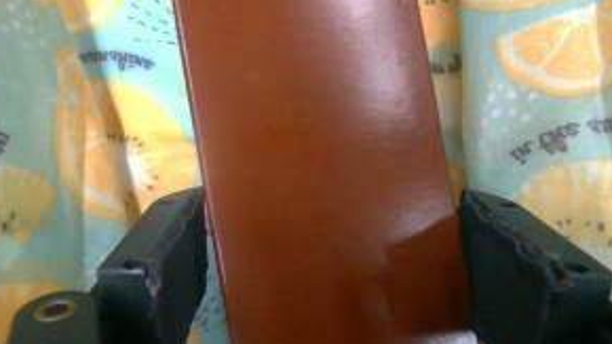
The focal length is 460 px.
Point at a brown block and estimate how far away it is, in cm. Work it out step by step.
Position in the image: (323, 180)
Edge pixels: (208, 202), (444, 158)
Span in pixels = √((444 − 208)² + (202 − 158)²) = 240 px
True span ≈ 4.6 cm
Distance from the camera = focal length × true span ÷ span in pixels = 460 × 4.6 ÷ 240 = 8.8 cm
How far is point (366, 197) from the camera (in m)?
0.087
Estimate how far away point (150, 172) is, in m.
0.134
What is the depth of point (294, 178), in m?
0.087
